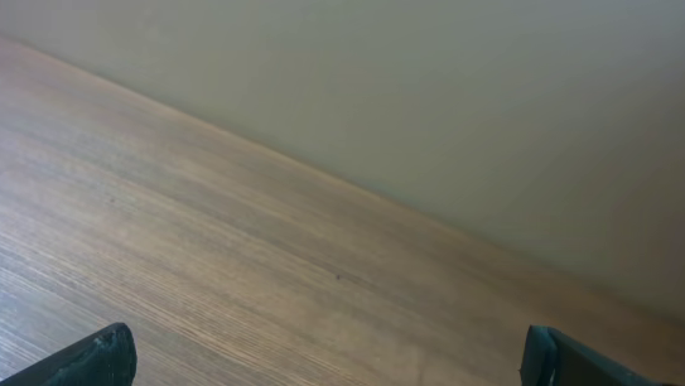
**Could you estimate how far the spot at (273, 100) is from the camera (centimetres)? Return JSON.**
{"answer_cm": 64.0}

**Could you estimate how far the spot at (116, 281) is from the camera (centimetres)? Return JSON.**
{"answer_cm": 32.9}

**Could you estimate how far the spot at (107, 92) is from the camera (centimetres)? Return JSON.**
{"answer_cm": 63.5}

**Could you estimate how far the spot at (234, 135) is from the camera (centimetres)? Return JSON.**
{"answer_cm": 65.2}

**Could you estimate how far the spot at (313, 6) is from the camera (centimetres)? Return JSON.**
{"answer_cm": 57.2}

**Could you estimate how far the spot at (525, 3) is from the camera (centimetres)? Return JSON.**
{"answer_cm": 51.4}

